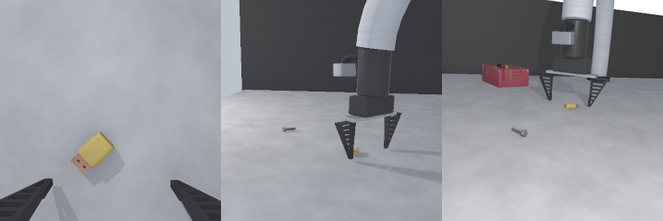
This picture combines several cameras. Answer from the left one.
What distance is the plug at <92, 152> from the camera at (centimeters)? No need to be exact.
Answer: I'd say 12 cm.
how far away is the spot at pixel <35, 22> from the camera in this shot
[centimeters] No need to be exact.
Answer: I'd say 12 cm.
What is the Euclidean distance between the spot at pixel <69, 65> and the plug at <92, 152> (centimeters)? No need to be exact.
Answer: I get 7 cm.
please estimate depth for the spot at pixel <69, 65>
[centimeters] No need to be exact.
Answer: Roughly 13 cm.
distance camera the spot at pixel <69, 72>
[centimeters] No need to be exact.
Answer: That's 13 cm.
